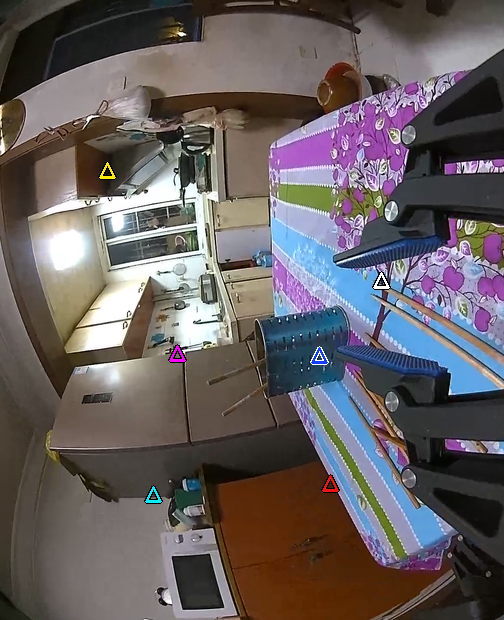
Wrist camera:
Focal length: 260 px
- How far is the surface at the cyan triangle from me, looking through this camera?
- 45.6 in
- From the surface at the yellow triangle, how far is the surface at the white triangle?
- 88.1 in
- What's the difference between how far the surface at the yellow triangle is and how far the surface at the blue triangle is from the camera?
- 50.8 in
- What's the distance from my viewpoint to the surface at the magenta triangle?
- 54.0 in
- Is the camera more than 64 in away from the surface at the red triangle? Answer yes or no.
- no
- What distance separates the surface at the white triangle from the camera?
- 11.7 in
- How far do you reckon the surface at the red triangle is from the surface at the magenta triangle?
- 39.4 in
